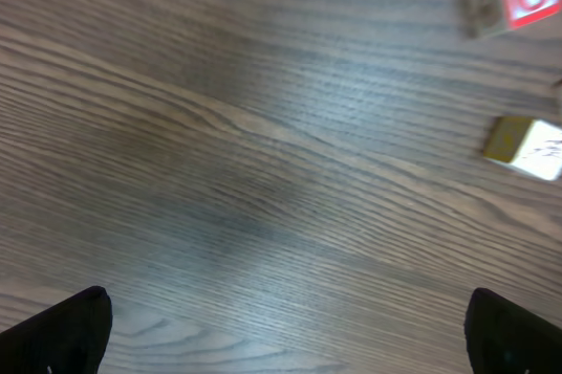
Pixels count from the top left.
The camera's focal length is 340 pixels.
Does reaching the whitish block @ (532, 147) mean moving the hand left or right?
Right.
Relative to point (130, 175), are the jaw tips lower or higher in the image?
Lower.
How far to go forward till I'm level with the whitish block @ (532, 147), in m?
Roughly 0.120 m.
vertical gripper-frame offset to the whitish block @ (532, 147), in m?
0.005 m up.
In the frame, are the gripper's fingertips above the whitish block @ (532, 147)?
No.
